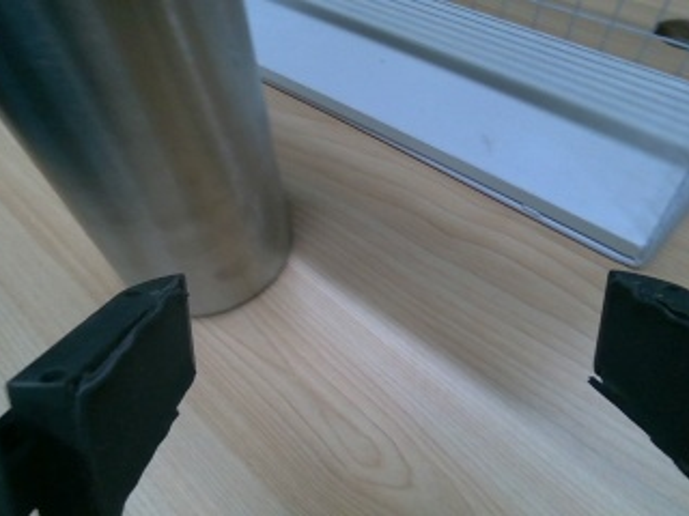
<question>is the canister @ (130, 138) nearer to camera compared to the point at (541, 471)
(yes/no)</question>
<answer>Yes.</answer>
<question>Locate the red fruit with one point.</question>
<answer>Not in frame.</answer>
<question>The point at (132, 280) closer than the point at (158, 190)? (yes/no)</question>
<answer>No.</answer>
